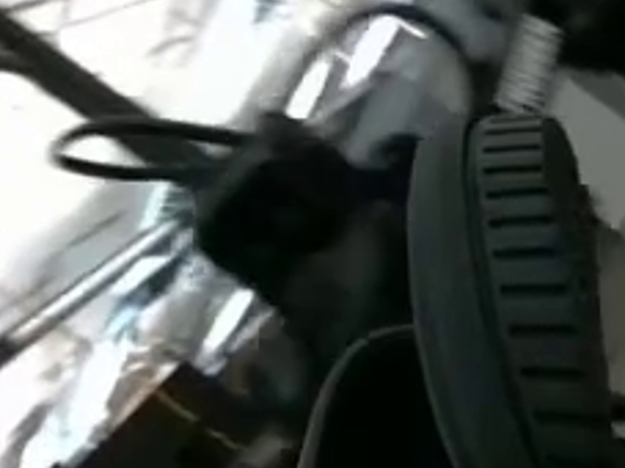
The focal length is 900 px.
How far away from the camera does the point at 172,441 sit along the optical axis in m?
2.579

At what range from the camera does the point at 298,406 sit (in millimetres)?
286

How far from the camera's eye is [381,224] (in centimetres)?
32.3

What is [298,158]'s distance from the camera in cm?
33.7

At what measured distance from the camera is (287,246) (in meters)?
0.341

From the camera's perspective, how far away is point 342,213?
0.339m

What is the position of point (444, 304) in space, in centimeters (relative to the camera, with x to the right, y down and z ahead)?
(1.5, 0.8, 9.8)

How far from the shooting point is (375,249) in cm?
31.3

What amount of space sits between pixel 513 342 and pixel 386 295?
209mm

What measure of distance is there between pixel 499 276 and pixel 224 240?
250mm

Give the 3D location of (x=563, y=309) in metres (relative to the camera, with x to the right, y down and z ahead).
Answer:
(0.026, 0.008, 0.092)

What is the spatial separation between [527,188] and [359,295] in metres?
0.206

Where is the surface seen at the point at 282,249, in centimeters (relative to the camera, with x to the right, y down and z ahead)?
(-1.0, 0.6, 34.1)

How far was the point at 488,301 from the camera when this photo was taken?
0.095 metres

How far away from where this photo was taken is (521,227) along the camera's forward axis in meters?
0.099
